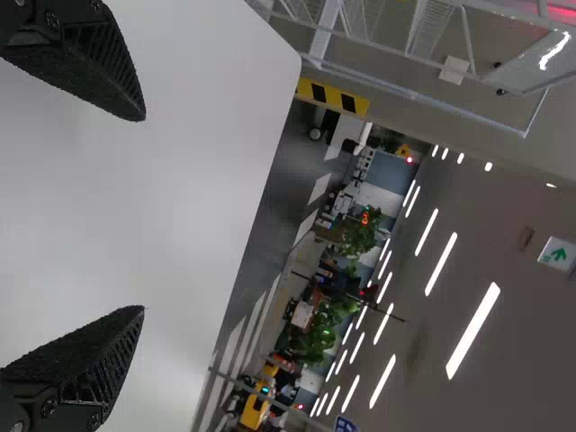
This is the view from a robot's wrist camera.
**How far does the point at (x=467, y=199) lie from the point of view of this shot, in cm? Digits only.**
638

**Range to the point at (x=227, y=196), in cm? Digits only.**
50

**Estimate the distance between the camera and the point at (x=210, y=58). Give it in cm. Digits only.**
33

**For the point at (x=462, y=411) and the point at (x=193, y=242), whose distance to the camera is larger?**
point at (x=462, y=411)

